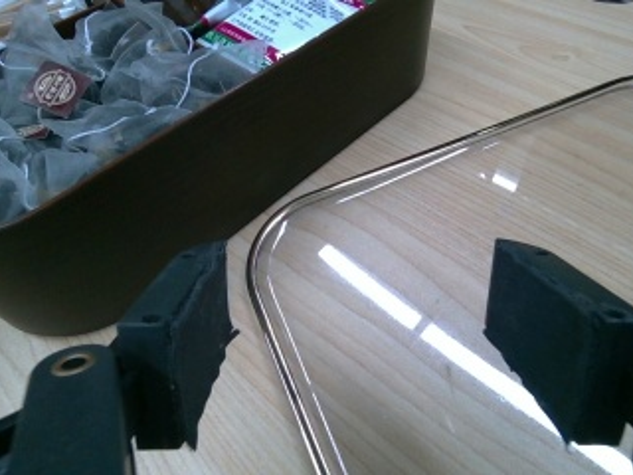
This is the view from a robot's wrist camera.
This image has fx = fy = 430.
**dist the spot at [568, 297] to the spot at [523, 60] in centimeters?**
Between the spot at [568, 297] and the spot at [523, 60], the distance is 22.3 centimeters.

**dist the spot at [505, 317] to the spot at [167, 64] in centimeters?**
Between the spot at [505, 317] and the spot at [167, 64], the distance is 15.4 centimeters.

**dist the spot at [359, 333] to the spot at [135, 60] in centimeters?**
Between the spot at [359, 333] and the spot at [135, 60], the distance is 14.6 centimeters.

